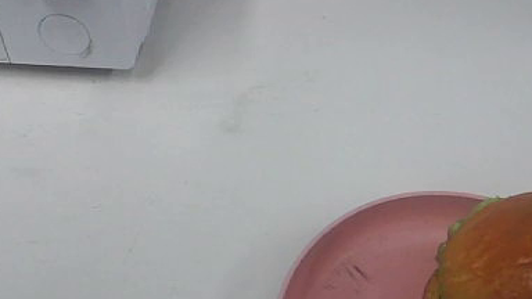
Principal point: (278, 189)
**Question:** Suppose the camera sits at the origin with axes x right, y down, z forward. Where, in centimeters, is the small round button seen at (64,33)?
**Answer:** (-15.3, -10.9, 49.7)

